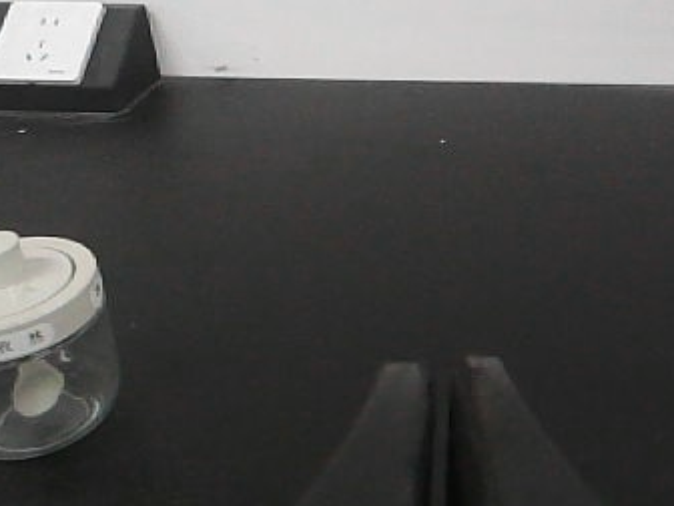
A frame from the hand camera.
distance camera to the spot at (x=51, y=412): 47 cm
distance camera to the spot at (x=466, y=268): 60 cm
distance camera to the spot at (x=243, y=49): 90 cm
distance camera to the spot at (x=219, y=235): 66 cm
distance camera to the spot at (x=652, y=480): 43 cm
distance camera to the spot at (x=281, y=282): 60 cm
